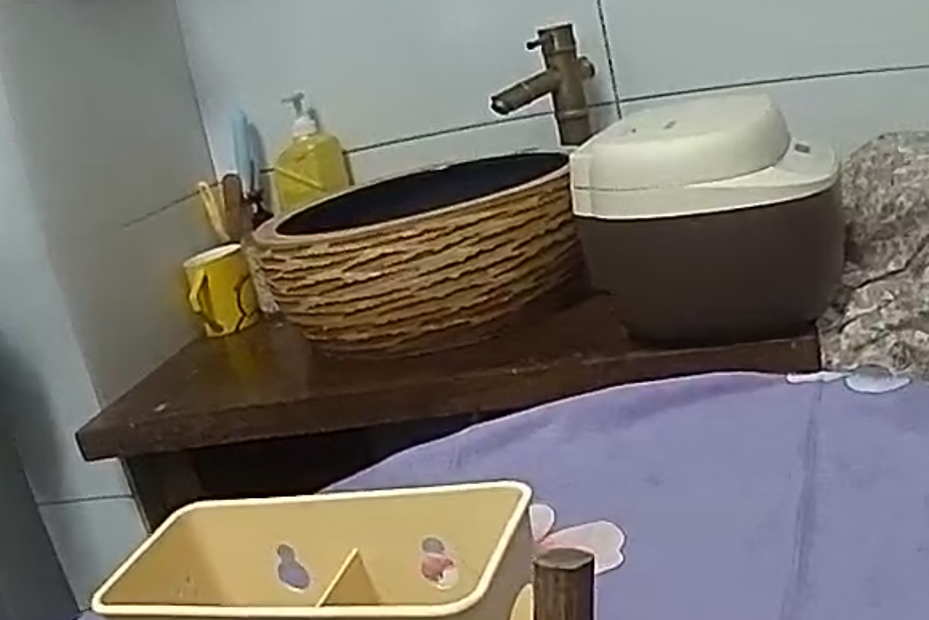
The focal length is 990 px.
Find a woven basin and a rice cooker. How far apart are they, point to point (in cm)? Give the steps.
Woven basin: at (426, 258), depth ≈ 89.8 cm
Rice cooker: at (702, 209), depth ≈ 76.2 cm
Gap in the image plane ≈ 23.6 cm
Depth gap = 89.8 − 76.2 = 13.6 cm
Straight-line distance = √(gap in the image plane² + depth gap²) = √(23.6² + 13.6²) = 27.2 cm
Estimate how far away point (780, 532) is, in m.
0.53
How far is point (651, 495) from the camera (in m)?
0.60
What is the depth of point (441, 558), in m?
0.34
